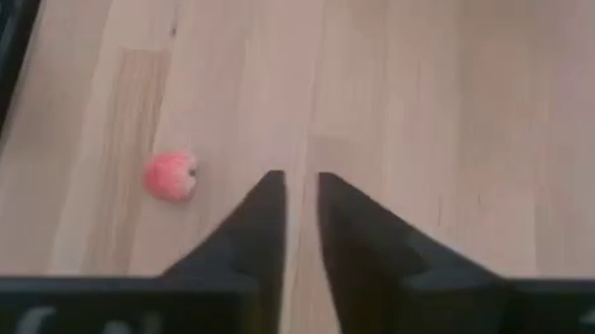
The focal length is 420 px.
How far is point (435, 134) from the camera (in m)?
0.261
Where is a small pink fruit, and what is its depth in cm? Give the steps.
Location: (172, 176)
Opposite edges: (144, 177), (195, 177)
Apparent span = 195 - 144 = 51 px
Actual span: about 2.8 cm
Distance from the camera = focal length * actual span / apparent span = 420 * 2.8 / 51 = 23.1 cm
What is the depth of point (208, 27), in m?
0.278
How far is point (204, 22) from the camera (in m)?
0.279
